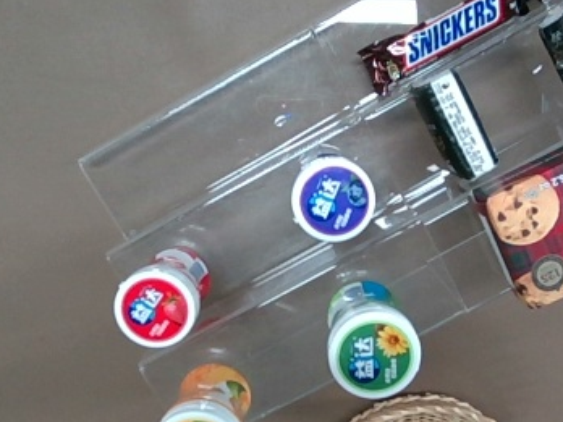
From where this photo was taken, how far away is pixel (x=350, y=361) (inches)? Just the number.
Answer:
14.6
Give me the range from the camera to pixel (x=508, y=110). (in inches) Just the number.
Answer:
22.2
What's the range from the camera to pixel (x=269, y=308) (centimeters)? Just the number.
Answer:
58.5
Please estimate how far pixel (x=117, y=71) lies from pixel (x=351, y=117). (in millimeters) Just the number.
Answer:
207
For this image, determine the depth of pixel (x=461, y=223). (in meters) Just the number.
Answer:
0.567
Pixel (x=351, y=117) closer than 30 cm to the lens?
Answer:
No
